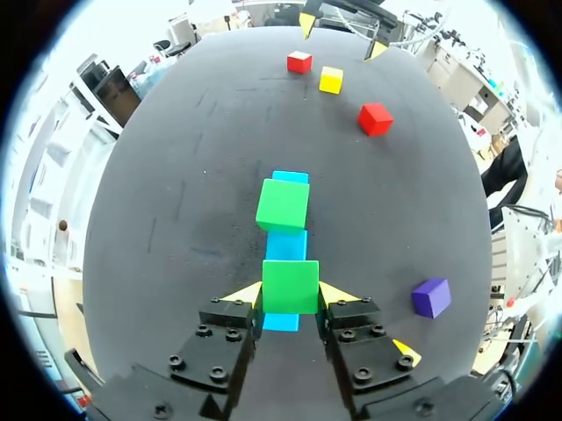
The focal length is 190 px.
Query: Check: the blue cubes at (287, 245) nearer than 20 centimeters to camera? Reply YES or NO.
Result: YES
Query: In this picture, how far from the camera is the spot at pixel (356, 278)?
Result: 15.9 centimeters
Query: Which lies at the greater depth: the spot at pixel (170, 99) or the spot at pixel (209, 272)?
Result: the spot at pixel (170, 99)
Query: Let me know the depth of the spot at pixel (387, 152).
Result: 19.9 centimeters
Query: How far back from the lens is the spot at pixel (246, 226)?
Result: 17.3 centimeters
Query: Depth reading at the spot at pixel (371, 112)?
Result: 17.9 centimeters
